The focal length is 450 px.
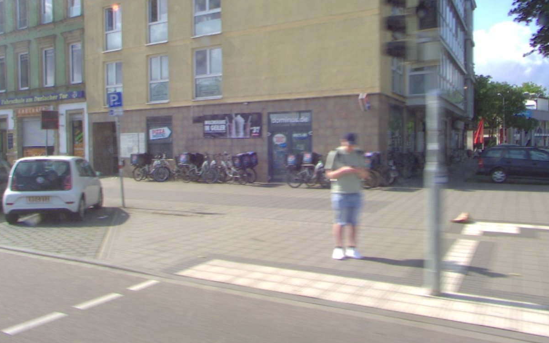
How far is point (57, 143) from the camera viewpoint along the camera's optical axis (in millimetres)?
24812

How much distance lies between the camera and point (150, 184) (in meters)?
19.2

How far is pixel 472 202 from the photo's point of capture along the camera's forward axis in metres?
12.5

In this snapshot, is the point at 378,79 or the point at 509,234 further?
the point at 378,79

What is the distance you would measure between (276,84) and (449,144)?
2411 cm

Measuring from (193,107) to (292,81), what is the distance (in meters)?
5.12

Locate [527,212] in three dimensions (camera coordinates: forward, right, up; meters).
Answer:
(10.69, 5.89, -0.90)

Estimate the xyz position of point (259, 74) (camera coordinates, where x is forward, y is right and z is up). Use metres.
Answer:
(18.28, -0.60, 3.83)

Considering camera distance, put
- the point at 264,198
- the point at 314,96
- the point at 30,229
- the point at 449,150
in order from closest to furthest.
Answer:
the point at 30,229 < the point at 264,198 < the point at 314,96 < the point at 449,150

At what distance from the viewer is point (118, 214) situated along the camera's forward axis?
11515mm

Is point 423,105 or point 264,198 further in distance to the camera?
point 423,105

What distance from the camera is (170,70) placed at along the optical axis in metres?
20.4

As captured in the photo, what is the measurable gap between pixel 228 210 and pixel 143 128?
11604mm

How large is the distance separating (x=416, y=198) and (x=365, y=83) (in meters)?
4.87

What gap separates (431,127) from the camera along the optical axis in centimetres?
2986

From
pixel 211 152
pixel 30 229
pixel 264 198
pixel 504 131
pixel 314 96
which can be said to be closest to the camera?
pixel 30 229

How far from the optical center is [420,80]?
19817 millimetres

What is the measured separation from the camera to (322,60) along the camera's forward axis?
16990 mm

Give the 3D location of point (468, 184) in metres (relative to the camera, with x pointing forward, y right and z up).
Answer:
(18.60, 7.90, -0.49)

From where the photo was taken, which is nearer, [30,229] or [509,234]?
[509,234]

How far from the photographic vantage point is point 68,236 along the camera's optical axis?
826 centimetres

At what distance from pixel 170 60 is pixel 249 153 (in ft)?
19.4

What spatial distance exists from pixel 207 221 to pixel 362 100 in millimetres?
8634
